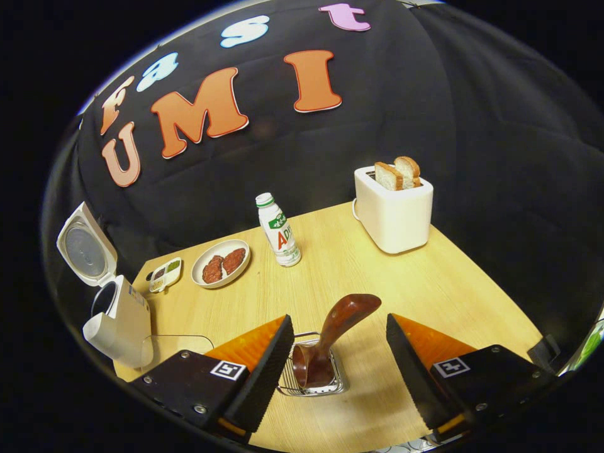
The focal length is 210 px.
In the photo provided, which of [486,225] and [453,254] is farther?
[486,225]

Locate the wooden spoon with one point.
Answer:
(333,336)

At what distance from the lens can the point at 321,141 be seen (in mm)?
637

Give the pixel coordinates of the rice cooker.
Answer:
(117, 314)

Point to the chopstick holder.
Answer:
[334,387]

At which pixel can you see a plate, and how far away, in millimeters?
(221,262), 580 millimeters

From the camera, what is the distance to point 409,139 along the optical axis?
1.948 ft

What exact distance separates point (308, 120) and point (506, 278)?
3.214 ft

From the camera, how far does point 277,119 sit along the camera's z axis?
58.7cm

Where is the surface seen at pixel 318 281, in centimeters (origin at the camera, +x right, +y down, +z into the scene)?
(3.1, 13.2, 41.2)

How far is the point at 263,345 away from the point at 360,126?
28.78 inches

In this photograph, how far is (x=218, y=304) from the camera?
43.2 cm

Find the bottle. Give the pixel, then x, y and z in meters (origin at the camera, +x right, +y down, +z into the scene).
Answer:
[279, 229], at (-0.048, 0.007, 0.428)

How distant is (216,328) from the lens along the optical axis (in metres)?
0.36

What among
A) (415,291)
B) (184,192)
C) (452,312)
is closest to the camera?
(452,312)

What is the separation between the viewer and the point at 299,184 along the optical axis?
72.1 centimetres

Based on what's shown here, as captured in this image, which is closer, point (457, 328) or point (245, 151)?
point (457, 328)

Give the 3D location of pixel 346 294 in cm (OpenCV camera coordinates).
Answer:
(8.1, 14.7, 35.7)

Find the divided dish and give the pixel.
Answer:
[165, 275]

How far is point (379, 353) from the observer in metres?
0.23

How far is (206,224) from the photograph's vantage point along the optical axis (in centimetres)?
78.2

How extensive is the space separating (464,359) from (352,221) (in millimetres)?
545

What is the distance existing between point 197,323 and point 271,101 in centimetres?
75.4
